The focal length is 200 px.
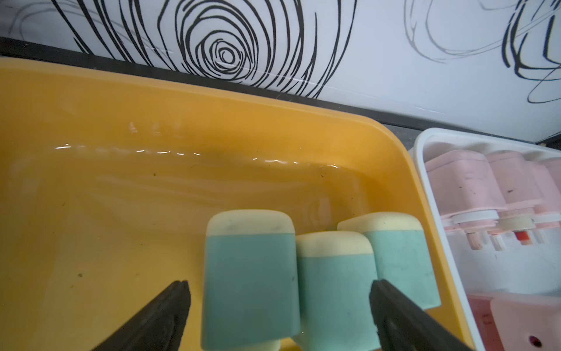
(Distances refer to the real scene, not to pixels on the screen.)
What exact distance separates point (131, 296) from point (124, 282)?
0.012m

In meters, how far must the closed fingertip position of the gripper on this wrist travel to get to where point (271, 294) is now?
0.013

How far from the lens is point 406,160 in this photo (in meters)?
0.191

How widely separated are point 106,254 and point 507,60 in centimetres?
53.4

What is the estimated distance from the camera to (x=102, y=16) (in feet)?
0.671

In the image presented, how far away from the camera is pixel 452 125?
40.2 centimetres

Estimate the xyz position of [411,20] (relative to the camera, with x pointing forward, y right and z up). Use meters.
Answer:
(0.232, 0.158, 0.174)

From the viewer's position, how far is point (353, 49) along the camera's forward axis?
25.7 cm

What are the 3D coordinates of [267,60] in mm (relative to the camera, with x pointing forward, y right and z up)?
(261, -15, 146)

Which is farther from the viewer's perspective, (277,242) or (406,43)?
(406,43)

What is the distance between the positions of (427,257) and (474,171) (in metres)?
0.120

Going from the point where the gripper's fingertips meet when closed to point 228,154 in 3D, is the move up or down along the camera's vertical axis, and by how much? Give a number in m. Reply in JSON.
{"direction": "up", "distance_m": 0.073}

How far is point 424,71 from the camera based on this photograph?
0.291 m

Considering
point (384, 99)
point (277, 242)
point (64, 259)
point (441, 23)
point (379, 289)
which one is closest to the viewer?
point (379, 289)

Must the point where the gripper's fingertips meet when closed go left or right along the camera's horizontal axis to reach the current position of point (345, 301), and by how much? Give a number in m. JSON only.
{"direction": "right", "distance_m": 0.040}

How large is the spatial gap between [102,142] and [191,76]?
143 millimetres

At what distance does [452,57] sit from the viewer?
0.275 meters

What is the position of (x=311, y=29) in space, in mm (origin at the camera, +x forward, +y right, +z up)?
(233, 40, 165)

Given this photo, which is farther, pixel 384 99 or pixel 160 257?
pixel 384 99

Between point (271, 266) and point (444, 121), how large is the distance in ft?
1.519

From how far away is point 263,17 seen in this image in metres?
0.219

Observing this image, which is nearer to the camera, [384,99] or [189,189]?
[189,189]

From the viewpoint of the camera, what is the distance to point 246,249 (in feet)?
0.352

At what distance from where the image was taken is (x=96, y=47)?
0.228 metres

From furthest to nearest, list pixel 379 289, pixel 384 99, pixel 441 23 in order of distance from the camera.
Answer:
pixel 384 99 → pixel 441 23 → pixel 379 289

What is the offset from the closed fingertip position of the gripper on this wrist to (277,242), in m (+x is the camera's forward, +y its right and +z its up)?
(0.018, -0.001, 0.015)

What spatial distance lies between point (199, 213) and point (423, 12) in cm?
32.2
